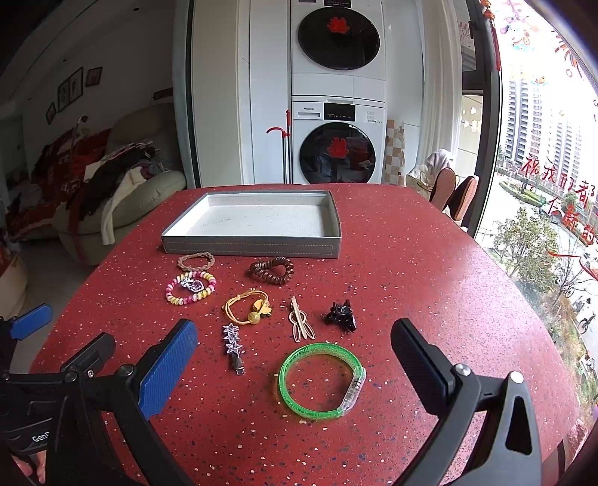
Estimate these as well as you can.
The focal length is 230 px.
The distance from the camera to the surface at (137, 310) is 25 cm.
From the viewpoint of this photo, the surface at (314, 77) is 108 cm away.
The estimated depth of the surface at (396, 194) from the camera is 60 cm.
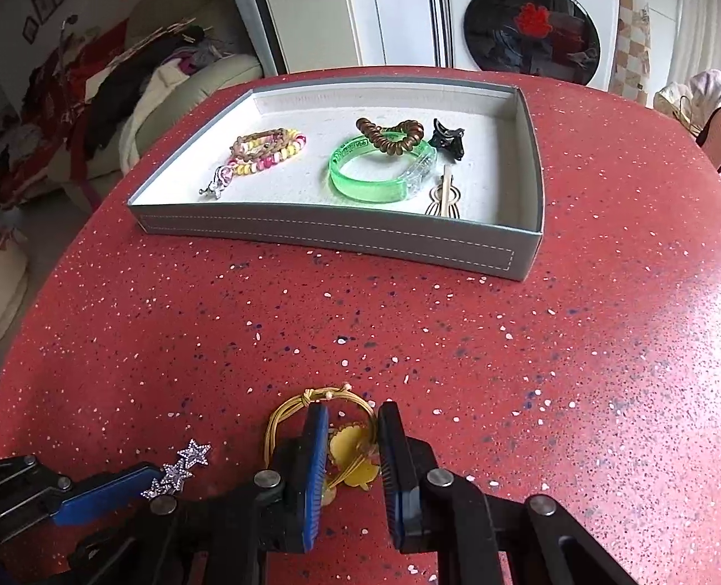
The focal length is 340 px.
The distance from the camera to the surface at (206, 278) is 21 cm.
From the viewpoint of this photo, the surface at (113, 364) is 18 cm away.
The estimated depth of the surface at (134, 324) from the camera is 19 cm.
